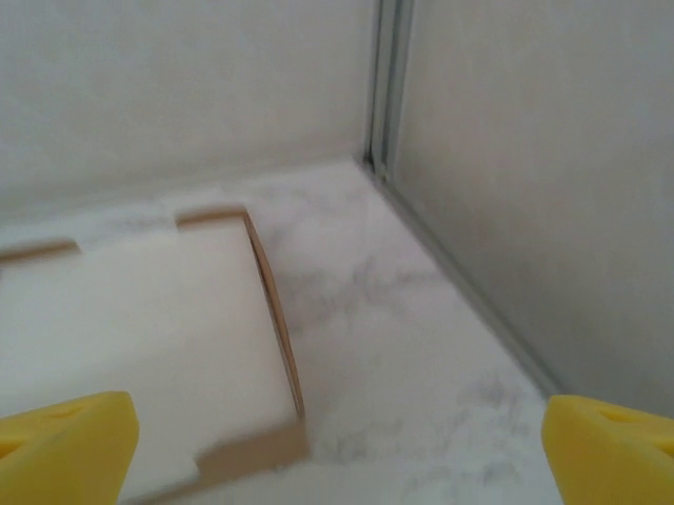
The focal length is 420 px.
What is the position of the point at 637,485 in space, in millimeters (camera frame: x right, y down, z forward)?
(48, 37, 66)

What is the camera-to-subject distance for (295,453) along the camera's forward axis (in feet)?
0.857

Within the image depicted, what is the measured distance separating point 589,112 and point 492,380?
205 mm

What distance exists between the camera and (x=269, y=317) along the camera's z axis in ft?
0.995

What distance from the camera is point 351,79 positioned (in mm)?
512

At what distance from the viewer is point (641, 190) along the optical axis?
0.871ft

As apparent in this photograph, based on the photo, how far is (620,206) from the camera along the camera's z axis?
0.924ft

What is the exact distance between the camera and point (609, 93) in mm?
270

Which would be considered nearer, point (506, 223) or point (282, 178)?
point (506, 223)

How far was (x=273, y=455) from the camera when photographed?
0.252 meters

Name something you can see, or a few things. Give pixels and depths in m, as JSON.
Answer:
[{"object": "napkin tray", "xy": [276, 317], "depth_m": 0.299}]

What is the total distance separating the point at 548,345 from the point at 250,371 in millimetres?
248

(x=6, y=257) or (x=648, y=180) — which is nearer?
(x=648, y=180)

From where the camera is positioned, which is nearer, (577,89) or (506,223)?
(577,89)

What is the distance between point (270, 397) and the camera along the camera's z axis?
0.831 feet

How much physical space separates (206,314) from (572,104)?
1.002 ft

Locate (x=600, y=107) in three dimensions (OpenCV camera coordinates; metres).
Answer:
(0.177, -0.100, 0.277)

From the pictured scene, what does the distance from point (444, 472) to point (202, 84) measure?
43.1cm
